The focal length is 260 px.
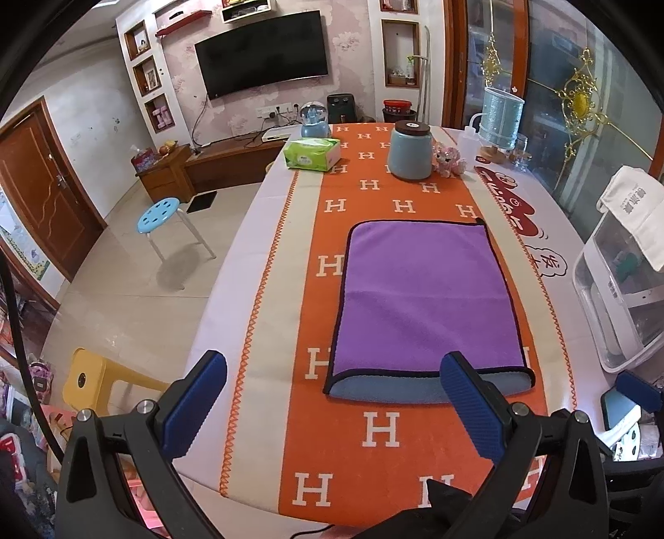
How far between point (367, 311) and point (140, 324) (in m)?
1.64

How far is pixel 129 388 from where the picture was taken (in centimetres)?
104.5

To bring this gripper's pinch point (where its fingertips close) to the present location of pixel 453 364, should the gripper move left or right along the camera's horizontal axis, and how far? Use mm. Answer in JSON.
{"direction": "right", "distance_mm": 53}

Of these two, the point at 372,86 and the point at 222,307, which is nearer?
the point at 222,307

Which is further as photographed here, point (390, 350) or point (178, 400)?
point (390, 350)

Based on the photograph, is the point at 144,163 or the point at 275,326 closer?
the point at 275,326

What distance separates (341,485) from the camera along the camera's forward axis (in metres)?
0.23

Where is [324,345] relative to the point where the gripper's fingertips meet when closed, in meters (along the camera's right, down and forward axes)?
(-0.008, 0.055, 0.220)

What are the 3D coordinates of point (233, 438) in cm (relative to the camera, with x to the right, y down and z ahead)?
(-12.8, 20.7, 27.3)

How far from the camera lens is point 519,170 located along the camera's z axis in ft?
2.08

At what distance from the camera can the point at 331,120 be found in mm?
1749

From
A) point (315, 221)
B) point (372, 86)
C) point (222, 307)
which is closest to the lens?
point (222, 307)

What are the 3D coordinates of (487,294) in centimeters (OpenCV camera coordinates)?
(25.7, 2.3, 36.4)

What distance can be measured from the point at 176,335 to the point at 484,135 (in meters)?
1.72

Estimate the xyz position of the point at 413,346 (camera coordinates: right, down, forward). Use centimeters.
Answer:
(11.4, 8.9, 33.0)

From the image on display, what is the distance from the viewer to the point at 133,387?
1050mm

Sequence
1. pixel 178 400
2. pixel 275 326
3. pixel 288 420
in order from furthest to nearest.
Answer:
1. pixel 275 326
2. pixel 288 420
3. pixel 178 400

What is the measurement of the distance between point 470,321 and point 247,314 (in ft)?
1.15

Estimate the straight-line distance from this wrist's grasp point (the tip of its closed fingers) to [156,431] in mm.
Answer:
93

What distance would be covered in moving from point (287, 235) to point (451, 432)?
1.451 ft

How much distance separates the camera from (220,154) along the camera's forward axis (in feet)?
6.09

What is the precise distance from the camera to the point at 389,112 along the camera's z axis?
1545 mm

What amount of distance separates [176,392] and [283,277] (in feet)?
1.20

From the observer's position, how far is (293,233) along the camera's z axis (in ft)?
1.65

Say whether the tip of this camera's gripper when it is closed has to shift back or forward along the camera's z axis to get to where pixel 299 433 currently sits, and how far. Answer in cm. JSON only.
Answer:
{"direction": "forward", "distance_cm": 14.6}

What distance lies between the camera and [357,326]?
14.13 inches

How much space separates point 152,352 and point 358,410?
4.743 feet
